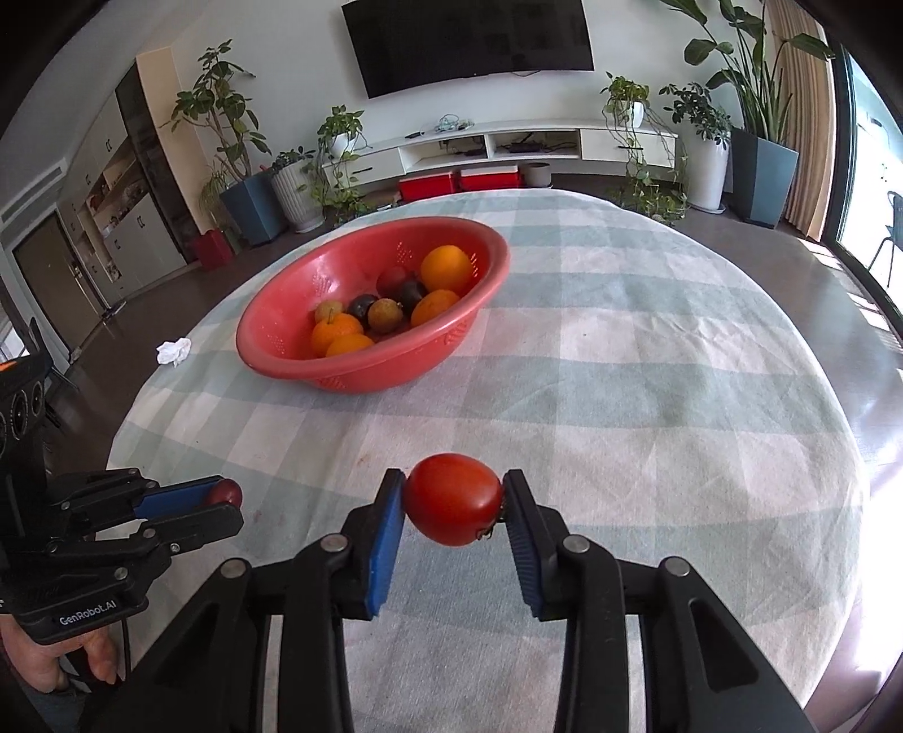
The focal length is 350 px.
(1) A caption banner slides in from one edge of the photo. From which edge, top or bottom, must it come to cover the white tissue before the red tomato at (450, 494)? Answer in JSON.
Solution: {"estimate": "top"}
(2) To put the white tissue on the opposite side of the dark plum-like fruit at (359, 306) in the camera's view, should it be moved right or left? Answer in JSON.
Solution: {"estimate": "right"}
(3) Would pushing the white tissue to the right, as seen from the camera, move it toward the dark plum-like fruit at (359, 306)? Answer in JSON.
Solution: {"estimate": "yes"}
